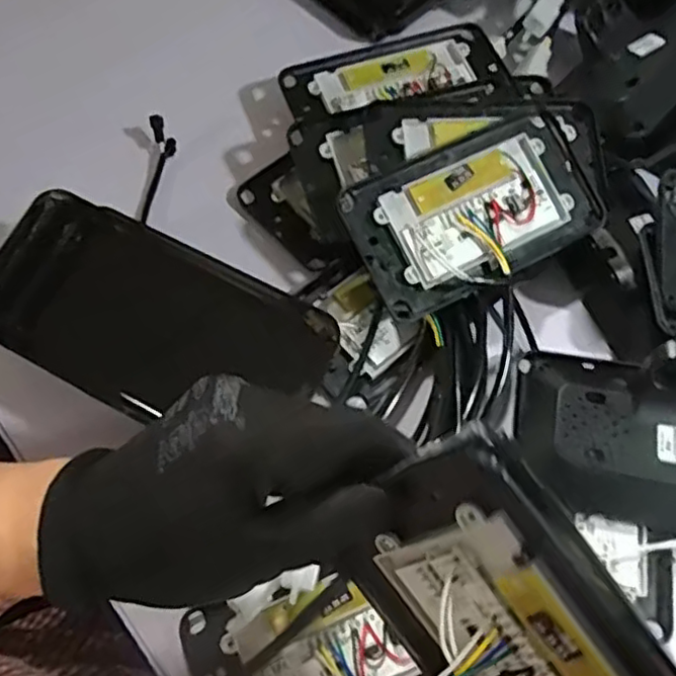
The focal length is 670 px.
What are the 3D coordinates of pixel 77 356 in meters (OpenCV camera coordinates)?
(-0.138, 0.010, 0.356)

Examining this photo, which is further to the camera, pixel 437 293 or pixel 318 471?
pixel 437 293

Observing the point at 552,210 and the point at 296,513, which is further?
the point at 552,210

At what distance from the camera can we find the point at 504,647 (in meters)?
0.227

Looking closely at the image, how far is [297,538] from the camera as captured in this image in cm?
22.4

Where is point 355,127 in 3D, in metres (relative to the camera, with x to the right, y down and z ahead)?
(0.011, -0.136, 0.444)

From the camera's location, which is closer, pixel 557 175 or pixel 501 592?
pixel 501 592

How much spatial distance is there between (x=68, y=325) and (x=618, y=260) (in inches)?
12.42

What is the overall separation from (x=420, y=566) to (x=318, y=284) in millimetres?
237

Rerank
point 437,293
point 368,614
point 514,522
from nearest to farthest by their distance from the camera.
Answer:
point 514,522
point 368,614
point 437,293

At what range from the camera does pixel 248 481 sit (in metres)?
0.220

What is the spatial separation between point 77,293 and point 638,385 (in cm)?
31.5

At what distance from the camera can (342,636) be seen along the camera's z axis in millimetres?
339

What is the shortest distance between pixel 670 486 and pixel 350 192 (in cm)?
24.3

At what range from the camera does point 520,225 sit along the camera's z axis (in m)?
0.420

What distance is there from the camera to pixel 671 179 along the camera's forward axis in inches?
16.55

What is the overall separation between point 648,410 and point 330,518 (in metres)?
0.229

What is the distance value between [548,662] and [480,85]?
37.9 cm

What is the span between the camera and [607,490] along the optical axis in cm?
36.2

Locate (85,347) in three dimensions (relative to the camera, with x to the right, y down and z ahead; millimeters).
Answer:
(-134, 5, 357)

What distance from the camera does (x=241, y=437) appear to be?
0.218 metres

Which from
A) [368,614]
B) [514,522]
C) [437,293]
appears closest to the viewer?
[514,522]

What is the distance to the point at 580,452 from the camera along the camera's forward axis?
0.362 metres
